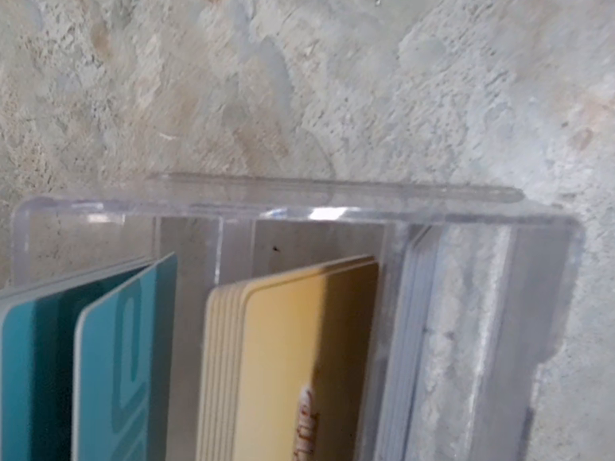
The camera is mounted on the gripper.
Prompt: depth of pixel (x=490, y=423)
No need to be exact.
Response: The camera is 0.18 m from pixel (x=490, y=423).

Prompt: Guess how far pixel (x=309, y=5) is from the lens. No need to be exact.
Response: It's 0.15 m away.

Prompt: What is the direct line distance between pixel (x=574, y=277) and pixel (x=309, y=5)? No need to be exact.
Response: 0.10 m

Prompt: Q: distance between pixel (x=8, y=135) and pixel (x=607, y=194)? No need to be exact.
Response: Estimated: 0.16 m.

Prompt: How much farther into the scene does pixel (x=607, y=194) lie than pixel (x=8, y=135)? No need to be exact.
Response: Pixel (x=607, y=194) is 0.04 m farther back.

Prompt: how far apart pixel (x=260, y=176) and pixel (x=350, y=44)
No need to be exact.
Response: Around 0.04 m, point to point.

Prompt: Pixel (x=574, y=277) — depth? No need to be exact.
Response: Roughly 0.18 m from the viewpoint.

